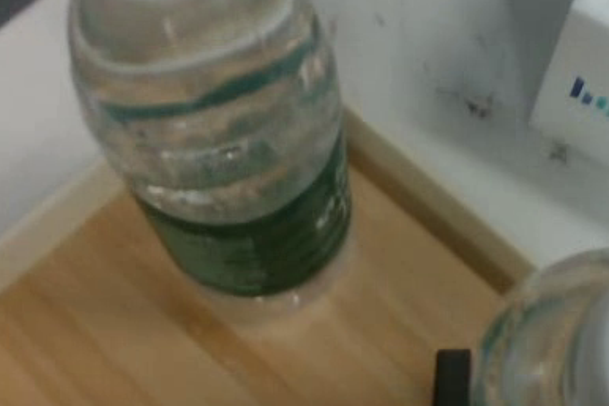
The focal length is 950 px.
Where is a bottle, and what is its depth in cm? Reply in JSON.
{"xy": [205, 71], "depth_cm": 18.5}
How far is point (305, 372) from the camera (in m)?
0.324
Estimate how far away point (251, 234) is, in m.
0.247
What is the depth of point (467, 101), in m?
0.373
